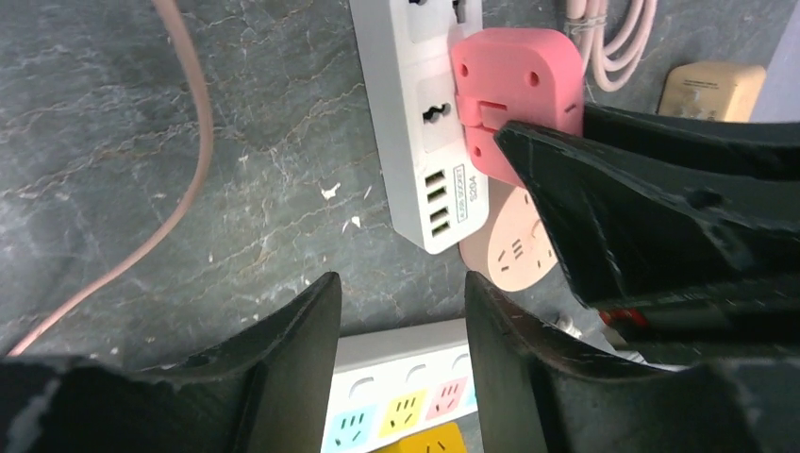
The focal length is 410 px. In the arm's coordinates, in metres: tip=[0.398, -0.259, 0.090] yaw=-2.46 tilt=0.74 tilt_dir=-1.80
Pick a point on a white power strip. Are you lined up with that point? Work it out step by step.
White power strip: pixel (409, 30)
Spot straight below the gripper: (312, 209)
Gap right in the picture ≈ 0.036 m
Gap up in the picture ≈ 0.082 m
Picture right, in the arm's axes = (cos(yaw), sin(yaw)) = (cos(-2.46), sin(-2.46)) = (-0.777, -0.630)
Picture up, in the arm's axes = (-sin(yaw), cos(yaw)) = (0.630, -0.777)
Move = gap right · picture right + gap up · picture up = 0.036 · (-0.777, -0.630) + 0.082 · (0.630, -0.777) = (0.024, -0.086) m
New position = tip + move = (0.398, -0.259) + (0.024, -0.086) = (0.422, -0.345) m
Length of the move = √(0.024² + (-0.086)²) = 0.089 m
Lined up (within 0.02 m)? 0.089 ≥ 0.02, so no
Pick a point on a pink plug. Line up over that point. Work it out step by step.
Pink plug: pixel (518, 65)
Spot straight below the gripper: (312, 209)
Gap right in the picture ≈ 0.056 m
Gap up in the picture ≈ 0.071 m
Picture right, in the arm's axes = (cos(yaw), sin(yaw)) = (cos(-2.46), sin(-2.46)) = (-0.777, -0.630)
Picture up, in the arm's axes = (-sin(yaw), cos(yaw)) = (0.630, -0.777)
Move = gap right · picture right + gap up · picture up = 0.056 · (-0.777, -0.630) + 0.071 · (0.630, -0.777) = (0.001, -0.090) m
New position = tip + move = (0.398, -0.259) + (0.001, -0.090) = (0.399, -0.349) m
Length of the move = √(0.001² + (-0.090)²) = 0.090 m
Lined up before the move (within 0.02 m)? 0.090 ≥ 0.02, so no
